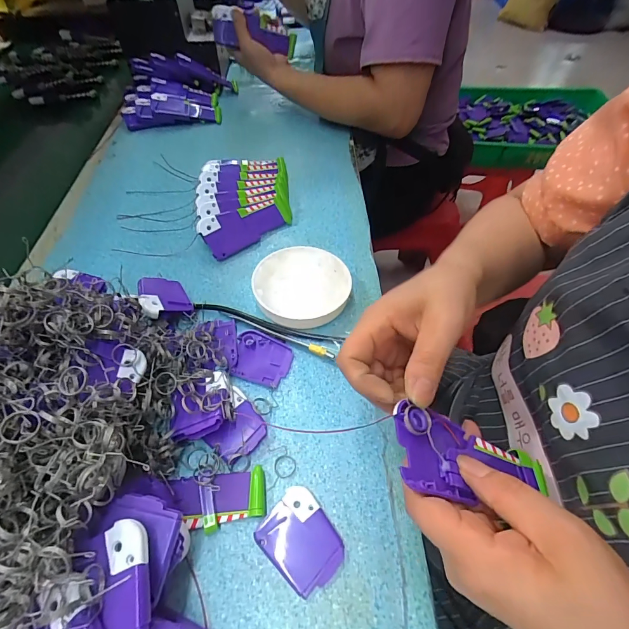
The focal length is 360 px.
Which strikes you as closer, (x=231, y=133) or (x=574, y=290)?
(x=574, y=290)

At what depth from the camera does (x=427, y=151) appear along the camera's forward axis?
2.364ft

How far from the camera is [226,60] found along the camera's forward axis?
2.393ft

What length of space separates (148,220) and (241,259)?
155 millimetres

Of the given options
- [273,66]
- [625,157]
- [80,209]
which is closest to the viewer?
[625,157]

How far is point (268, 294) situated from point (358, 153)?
491 mm

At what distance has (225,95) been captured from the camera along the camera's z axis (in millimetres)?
723

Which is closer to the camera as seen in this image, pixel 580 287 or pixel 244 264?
pixel 580 287

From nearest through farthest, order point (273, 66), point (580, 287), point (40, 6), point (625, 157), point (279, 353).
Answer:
point (580, 287) → point (625, 157) → point (279, 353) → point (273, 66) → point (40, 6)

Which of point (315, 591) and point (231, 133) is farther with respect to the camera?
point (231, 133)

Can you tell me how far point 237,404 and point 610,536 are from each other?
0.268 meters

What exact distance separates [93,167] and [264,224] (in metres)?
0.341

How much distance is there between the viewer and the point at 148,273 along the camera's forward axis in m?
0.430

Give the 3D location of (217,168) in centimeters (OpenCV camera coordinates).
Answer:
(-13.9, -20.7, 50.7)

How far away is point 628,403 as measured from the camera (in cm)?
20.7

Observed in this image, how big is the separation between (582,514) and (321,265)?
0.989 ft

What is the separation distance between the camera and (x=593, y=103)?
1212 millimetres

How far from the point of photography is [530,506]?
18.3 cm

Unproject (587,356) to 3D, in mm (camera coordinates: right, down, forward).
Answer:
(169, 26, 227)

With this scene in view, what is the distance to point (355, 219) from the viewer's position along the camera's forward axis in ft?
1.621

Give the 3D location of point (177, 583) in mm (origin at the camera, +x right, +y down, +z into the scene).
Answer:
(-99, 194, 251)

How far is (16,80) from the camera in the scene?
2.406 ft

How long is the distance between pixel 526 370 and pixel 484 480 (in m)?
0.116
